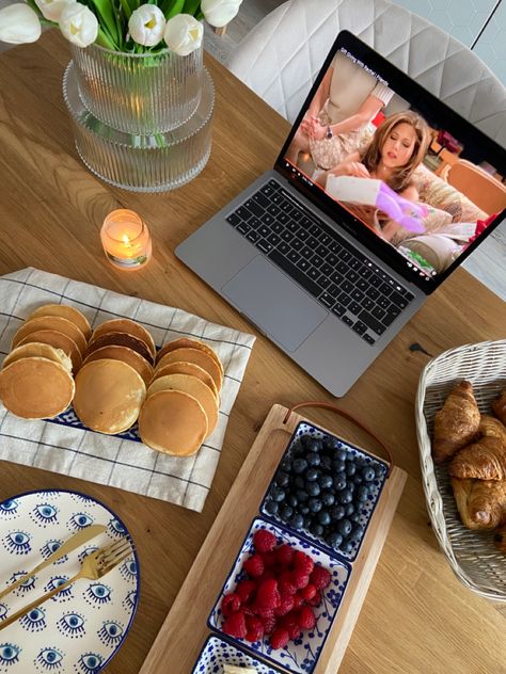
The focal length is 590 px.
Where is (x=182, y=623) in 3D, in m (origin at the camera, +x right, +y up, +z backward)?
(-0.10, -0.40, -0.83)

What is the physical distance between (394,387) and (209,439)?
0.34 m

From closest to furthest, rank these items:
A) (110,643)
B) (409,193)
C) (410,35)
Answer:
(110,643), (409,193), (410,35)

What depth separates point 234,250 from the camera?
3.52ft

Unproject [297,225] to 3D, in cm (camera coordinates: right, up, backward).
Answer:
(8, 21, -109)

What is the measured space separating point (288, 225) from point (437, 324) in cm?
33

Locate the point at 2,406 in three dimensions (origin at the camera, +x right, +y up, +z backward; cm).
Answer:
(-38, -11, -90)

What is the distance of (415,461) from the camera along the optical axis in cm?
98

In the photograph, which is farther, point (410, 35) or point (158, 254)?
point (410, 35)

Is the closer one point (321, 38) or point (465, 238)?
point (465, 238)

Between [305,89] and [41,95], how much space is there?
0.62 m

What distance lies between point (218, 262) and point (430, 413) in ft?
1.48

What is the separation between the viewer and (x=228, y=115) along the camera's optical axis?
122 cm

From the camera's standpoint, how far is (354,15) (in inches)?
53.1

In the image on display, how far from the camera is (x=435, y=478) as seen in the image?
35.3 inches

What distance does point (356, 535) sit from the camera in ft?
2.85

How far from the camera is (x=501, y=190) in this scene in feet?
2.81

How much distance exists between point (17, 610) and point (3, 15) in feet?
2.64

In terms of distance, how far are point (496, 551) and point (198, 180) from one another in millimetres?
830

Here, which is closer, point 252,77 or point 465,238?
point 465,238

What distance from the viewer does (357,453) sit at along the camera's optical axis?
924mm

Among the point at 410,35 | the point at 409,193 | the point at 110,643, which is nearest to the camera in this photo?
the point at 110,643

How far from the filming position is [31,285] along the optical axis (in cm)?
98
